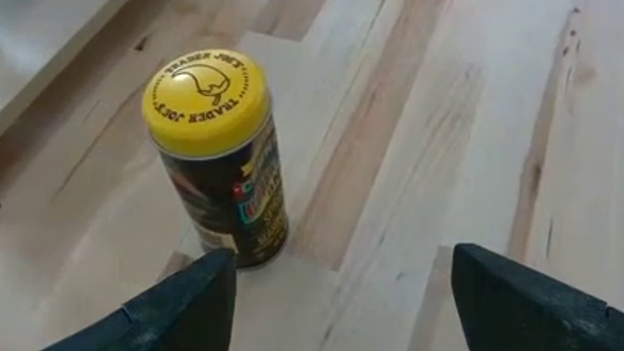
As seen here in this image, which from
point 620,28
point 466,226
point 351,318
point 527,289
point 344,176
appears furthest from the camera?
point 620,28

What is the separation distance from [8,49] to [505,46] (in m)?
0.33

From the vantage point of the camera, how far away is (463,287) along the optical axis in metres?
0.10

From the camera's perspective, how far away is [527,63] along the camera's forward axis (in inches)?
13.54

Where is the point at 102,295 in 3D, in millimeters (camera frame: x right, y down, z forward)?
(-110, 63, 253)

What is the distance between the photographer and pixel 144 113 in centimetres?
18.1

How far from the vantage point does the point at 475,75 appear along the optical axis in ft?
1.11

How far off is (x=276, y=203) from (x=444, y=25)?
0.22 metres

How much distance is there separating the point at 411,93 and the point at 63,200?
0.23 m

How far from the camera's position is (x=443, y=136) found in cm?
30.8

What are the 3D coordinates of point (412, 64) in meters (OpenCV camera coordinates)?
(0.069, -0.077, 0.347)

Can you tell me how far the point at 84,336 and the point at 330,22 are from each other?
0.34 metres

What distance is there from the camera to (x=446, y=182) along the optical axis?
0.943 ft

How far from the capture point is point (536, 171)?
0.29 m

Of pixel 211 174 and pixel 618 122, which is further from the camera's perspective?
pixel 618 122

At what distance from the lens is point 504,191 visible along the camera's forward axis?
11.12 inches

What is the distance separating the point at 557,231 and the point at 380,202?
9.4 centimetres

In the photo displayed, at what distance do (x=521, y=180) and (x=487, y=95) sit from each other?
0.07 m

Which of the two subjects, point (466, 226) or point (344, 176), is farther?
point (344, 176)

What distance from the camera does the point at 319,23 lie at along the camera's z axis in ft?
1.24

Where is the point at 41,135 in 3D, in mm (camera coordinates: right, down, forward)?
(-180, -27, 321)

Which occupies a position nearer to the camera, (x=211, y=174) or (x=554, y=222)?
(x=211, y=174)

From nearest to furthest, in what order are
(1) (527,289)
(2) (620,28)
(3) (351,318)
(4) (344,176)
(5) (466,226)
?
(1) (527,289) → (3) (351,318) → (5) (466,226) → (4) (344,176) → (2) (620,28)
